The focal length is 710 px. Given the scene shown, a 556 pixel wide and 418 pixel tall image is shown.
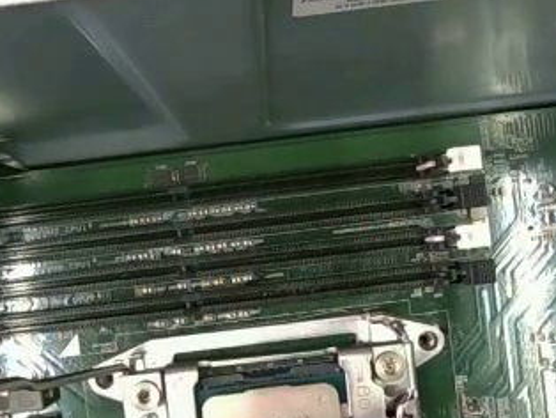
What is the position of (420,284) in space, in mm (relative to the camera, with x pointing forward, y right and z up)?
(202, 41, -22)

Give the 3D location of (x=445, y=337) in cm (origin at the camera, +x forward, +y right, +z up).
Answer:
(20.3, 4.8, -3.7)

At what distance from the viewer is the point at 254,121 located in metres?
0.181

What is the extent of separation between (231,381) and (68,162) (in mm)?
79

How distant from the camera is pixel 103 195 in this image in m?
0.203

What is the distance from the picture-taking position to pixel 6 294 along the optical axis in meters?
0.200

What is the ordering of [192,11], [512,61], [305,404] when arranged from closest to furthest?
[192,11]
[512,61]
[305,404]

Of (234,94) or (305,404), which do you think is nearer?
(234,94)

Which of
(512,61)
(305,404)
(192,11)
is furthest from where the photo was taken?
(305,404)

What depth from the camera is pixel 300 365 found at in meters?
0.196

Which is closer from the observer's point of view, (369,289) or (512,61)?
(512,61)

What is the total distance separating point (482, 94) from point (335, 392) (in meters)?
0.089

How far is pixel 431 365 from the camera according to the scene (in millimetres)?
202

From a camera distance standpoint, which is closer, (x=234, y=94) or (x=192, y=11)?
(x=192, y=11)

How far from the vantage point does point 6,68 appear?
0.118 metres

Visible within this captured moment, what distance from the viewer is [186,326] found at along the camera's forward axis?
201 millimetres

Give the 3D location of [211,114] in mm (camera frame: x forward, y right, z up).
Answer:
(168, -16, 22)

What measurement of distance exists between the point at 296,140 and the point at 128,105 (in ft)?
0.211

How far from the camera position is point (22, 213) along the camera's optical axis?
0.662 ft

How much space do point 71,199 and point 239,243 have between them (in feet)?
0.165

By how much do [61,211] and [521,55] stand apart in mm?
130

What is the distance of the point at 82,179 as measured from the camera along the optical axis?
0.203m
